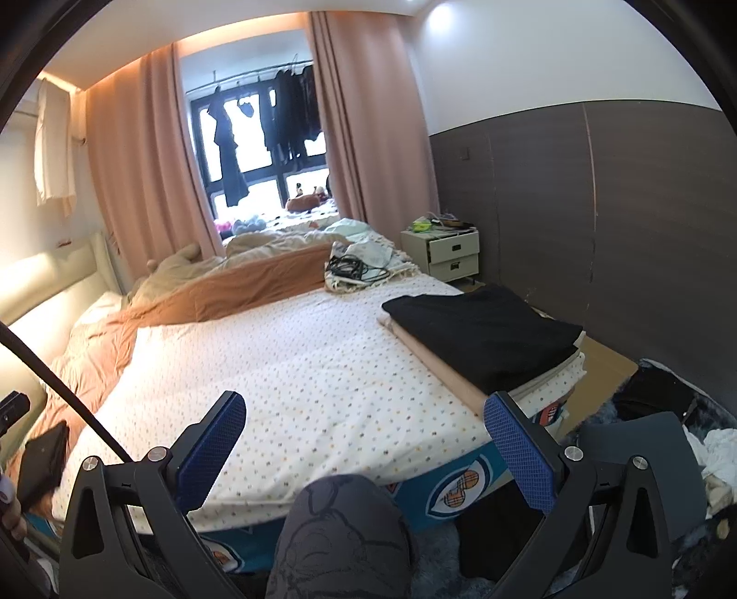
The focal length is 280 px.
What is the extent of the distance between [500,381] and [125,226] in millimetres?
2163

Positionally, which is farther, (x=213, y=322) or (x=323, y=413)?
(x=213, y=322)

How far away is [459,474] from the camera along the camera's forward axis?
0.335 meters

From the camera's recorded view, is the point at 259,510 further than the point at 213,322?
No

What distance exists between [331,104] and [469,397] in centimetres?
207.9

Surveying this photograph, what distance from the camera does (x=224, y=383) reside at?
48.0 cm

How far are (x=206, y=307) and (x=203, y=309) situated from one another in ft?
0.049

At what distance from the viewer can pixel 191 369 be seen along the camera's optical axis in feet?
1.810

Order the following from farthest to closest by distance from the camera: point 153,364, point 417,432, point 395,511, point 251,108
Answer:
point 251,108 > point 153,364 > point 417,432 > point 395,511

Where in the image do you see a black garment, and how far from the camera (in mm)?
(484, 332), 406 mm

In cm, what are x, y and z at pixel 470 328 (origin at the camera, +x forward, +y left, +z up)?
(42.2, -15.9, -4.0)

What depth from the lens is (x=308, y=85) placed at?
1.986 metres

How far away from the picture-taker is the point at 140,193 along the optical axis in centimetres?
138.2

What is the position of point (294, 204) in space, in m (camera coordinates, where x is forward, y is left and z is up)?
(2.495, 0.656, 0.895)

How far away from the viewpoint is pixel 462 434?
31.8 centimetres

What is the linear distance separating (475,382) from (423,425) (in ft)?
0.278

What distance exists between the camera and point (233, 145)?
2.052 m

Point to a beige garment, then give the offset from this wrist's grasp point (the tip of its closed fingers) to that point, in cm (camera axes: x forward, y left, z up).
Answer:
(433,364), offset (28.9, -10.0, -5.7)

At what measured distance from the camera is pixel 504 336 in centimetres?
39.1
